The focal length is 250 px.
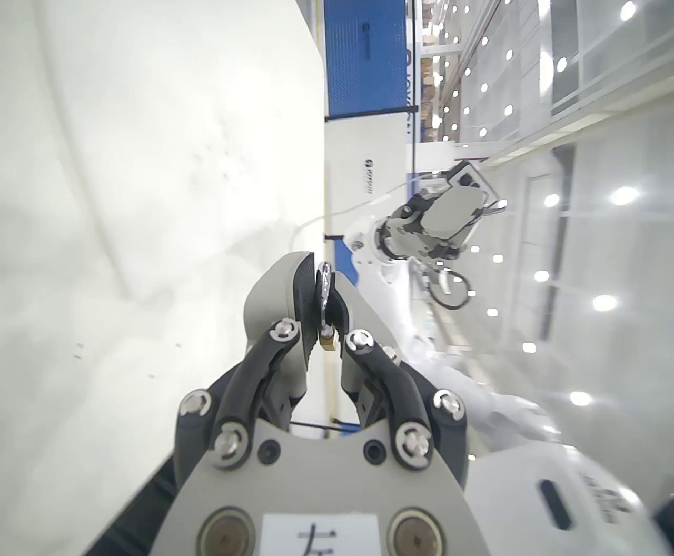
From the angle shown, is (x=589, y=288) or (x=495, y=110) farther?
(x=495, y=110)

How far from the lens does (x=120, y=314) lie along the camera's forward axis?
0.169 m

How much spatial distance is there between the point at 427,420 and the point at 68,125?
8.60 inches

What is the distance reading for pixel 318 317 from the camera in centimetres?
11.3

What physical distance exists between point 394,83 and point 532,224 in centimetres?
428.0

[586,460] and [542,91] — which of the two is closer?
[586,460]

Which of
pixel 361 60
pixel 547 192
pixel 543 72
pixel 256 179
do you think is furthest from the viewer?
pixel 547 192

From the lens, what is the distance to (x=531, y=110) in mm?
4161

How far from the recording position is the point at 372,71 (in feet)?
8.559

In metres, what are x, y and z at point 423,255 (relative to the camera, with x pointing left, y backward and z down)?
(-0.117, -0.305, -0.028)

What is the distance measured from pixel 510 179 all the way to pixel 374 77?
4431 mm

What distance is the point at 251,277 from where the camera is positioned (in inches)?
13.65

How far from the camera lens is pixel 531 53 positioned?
3.856 m

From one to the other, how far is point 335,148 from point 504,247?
4.895 meters

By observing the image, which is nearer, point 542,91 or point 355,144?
point 355,144

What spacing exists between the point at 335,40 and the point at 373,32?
16.10 inches

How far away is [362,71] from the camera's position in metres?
2.628

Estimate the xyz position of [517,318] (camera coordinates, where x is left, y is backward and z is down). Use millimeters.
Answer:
(-4118, -5299, 870)

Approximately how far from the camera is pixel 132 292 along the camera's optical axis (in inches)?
6.95

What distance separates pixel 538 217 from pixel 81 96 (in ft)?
21.167

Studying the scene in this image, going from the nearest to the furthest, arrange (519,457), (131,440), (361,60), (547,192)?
(131,440) < (519,457) < (361,60) < (547,192)

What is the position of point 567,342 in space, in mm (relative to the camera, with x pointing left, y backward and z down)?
(-4237, -4190, 1137)

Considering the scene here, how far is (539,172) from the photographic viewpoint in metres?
4.703
